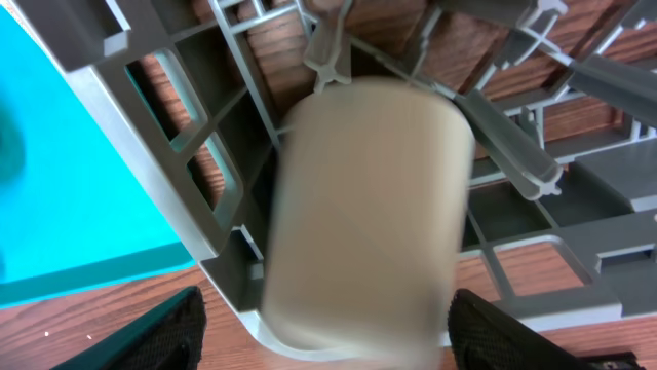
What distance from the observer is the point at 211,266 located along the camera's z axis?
116 mm

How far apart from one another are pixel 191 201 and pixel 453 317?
0.085m

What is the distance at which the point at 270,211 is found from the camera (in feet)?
0.523

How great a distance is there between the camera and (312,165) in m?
0.119

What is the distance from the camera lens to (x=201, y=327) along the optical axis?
0.314 feet

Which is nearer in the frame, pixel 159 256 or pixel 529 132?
pixel 529 132

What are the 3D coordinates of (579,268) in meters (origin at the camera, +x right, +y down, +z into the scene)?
(0.101, 0.034, 0.131)

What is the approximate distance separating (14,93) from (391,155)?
0.219 m

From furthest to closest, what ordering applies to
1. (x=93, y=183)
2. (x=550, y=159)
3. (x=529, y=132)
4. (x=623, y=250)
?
(x=93, y=183) → (x=529, y=132) → (x=623, y=250) → (x=550, y=159)

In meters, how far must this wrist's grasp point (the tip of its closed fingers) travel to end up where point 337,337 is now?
0.017

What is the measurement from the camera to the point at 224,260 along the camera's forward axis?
125 millimetres

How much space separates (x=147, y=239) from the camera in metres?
0.249

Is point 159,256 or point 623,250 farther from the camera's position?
point 159,256

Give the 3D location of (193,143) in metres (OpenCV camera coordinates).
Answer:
(-0.044, -0.013, 0.110)

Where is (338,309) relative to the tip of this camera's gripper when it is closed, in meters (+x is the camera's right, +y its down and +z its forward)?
(0.004, 0.006, 0.012)

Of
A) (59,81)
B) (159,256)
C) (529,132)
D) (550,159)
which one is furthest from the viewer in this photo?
(159,256)

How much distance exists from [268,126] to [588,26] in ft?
0.530

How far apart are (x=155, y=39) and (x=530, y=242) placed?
6.58 inches

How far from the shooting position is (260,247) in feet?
0.454

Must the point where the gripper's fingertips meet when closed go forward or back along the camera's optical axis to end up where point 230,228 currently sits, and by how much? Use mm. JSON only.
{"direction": "forward", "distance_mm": 25}

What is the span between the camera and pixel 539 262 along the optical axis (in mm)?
238

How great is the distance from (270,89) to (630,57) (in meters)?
0.180

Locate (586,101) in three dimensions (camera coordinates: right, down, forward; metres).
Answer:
(0.138, -0.043, 0.174)

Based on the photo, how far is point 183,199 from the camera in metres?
0.101

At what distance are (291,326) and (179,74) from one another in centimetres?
9.3

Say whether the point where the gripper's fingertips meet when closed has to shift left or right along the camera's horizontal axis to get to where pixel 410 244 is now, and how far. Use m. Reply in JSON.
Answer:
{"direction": "right", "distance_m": 0.027}

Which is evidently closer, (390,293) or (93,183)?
(390,293)
